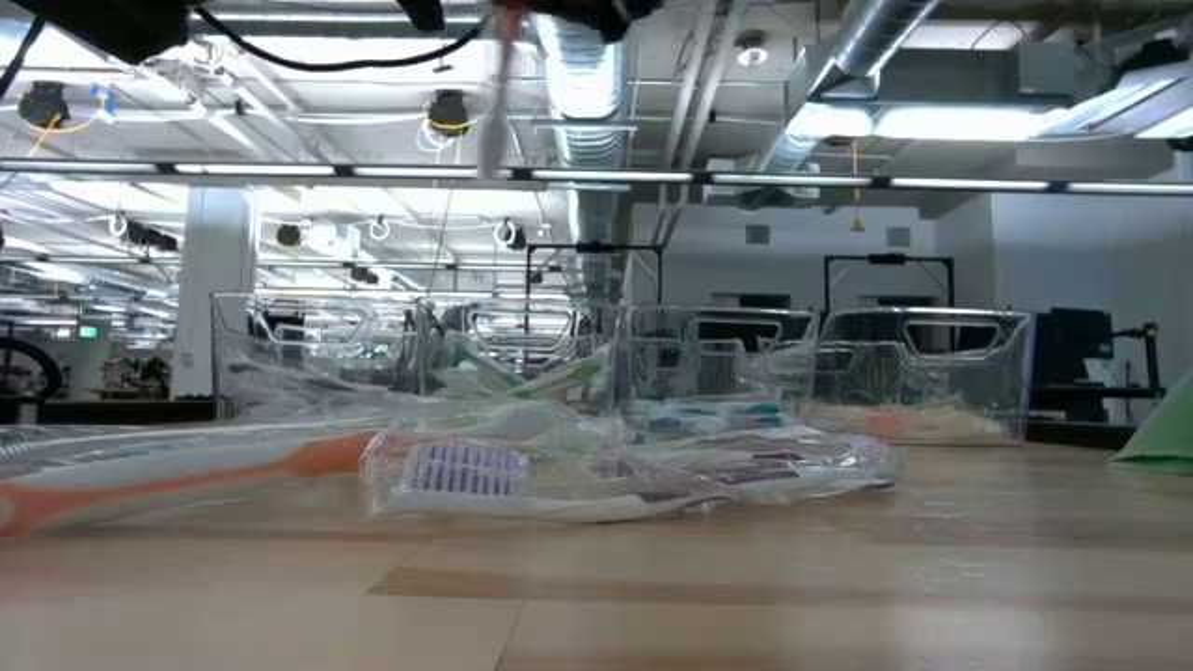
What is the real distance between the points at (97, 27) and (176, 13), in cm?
4.8
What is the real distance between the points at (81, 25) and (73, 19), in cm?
0.5
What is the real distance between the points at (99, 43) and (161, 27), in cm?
6.3
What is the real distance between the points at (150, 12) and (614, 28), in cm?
24.7
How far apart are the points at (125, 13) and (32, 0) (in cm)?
3.9
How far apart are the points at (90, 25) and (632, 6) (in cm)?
30.3
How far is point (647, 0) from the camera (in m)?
0.327
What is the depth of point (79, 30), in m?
0.338
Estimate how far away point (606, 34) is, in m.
0.370
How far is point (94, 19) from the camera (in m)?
0.332
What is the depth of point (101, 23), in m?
0.335
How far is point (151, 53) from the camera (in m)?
0.363
